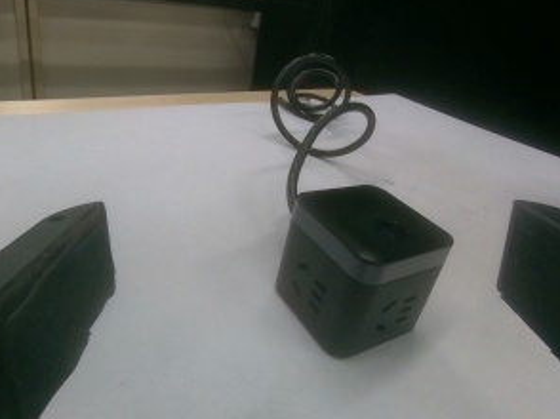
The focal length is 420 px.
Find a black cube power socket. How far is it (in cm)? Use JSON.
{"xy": [366, 252], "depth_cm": 16.8}
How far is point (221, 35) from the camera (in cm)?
170.6
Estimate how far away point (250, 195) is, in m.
0.314
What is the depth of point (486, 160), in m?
0.489
